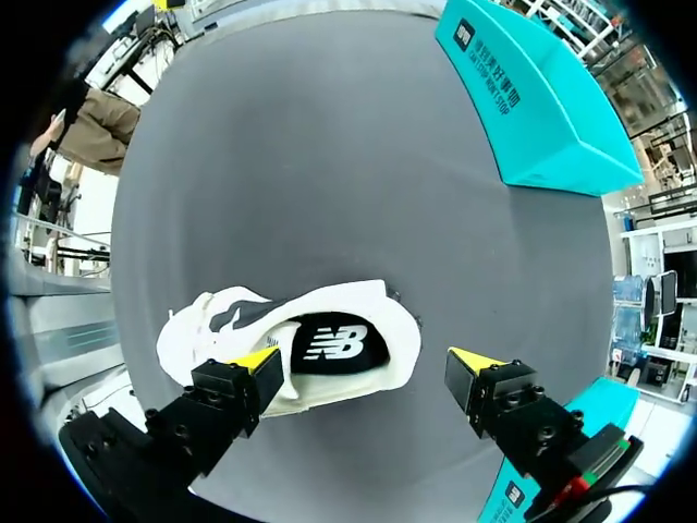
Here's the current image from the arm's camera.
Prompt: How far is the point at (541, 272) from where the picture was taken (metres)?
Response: roughly 0.250 m

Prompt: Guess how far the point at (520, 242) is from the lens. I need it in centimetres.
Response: roughly 24.9 cm

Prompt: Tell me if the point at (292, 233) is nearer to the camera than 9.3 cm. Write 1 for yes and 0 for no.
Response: 0

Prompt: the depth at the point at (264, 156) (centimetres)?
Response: roughly 23.5 cm

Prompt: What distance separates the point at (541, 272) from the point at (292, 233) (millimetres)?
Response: roughly 326 mm

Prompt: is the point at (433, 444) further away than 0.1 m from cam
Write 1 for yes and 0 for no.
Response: 1

